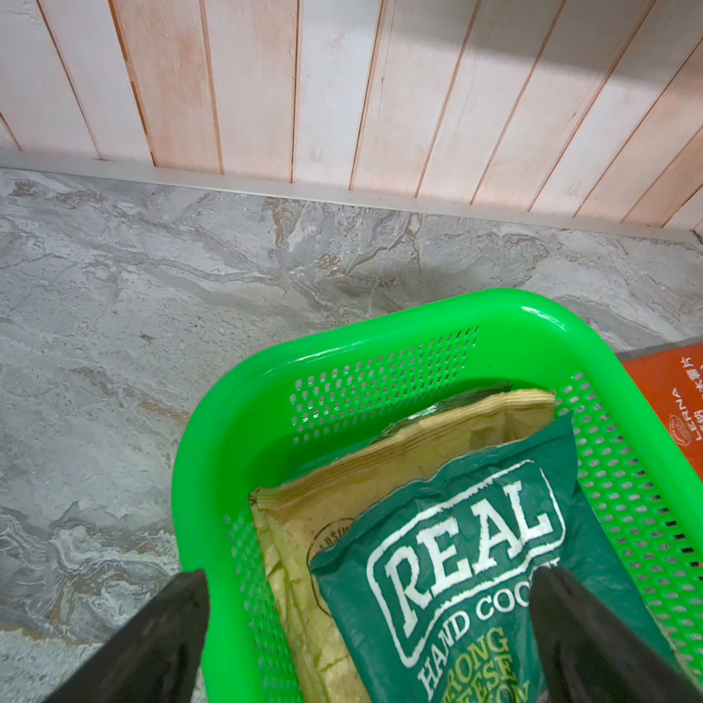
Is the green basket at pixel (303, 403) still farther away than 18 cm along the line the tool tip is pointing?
No.
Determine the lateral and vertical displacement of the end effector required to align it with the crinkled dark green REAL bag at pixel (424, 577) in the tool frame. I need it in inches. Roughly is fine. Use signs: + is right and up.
1, -4
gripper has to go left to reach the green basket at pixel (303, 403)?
Yes.
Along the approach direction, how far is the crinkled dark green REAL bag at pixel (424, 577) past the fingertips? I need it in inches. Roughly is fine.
3
